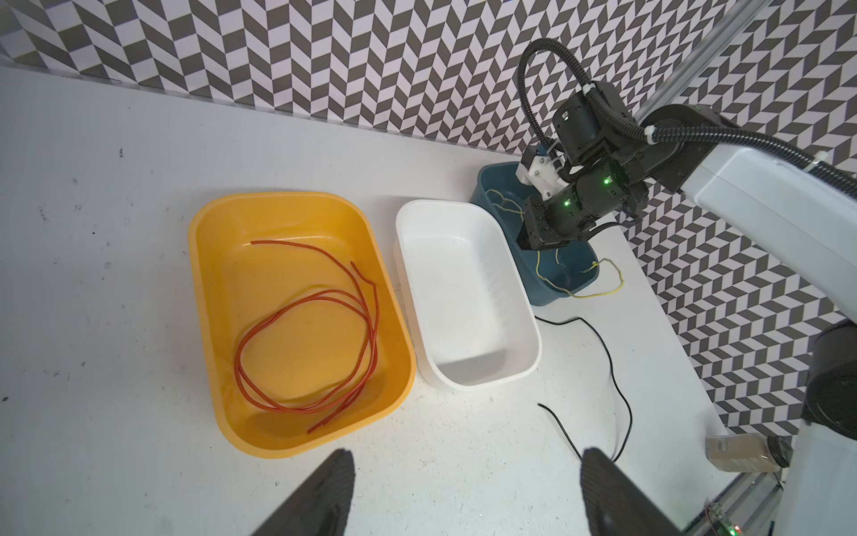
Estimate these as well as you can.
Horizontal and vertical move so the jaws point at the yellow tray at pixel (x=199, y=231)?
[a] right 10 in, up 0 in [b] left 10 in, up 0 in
[b]
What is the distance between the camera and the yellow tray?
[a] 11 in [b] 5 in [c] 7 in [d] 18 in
[a]
